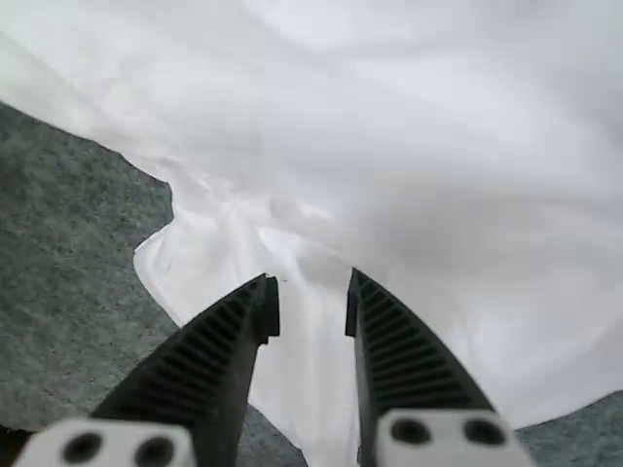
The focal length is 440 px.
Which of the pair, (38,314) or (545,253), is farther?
(38,314)

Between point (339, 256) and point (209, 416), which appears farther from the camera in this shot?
point (339, 256)

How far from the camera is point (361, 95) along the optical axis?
0.123m

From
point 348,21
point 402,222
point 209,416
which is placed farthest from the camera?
point 402,222

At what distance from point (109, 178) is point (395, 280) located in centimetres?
10.2

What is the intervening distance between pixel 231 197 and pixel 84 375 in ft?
0.423

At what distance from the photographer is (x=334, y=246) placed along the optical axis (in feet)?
0.486

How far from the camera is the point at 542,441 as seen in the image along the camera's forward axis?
205 mm

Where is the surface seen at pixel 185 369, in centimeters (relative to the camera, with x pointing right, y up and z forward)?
(-2.5, -2.9, 9.2)

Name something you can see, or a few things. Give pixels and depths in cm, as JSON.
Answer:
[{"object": "white shirt", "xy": [389, 147], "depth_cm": 12.9}]

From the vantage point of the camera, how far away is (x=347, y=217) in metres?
0.146

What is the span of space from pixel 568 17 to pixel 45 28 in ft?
0.446

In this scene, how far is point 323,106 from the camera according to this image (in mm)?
125

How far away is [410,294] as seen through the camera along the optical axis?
0.511ft

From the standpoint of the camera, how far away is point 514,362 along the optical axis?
0.170 metres

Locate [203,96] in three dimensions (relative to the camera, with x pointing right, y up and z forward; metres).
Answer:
(-0.029, 0.037, 0.126)

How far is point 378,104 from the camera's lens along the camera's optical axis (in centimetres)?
12.4

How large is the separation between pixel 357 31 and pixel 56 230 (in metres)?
0.125
